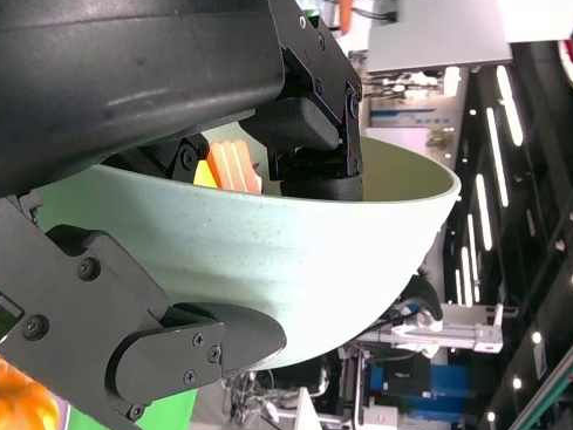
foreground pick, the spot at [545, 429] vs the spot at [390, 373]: the spot at [390, 373]
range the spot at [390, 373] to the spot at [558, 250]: 11.0 feet
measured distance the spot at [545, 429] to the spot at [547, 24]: 19.0 feet
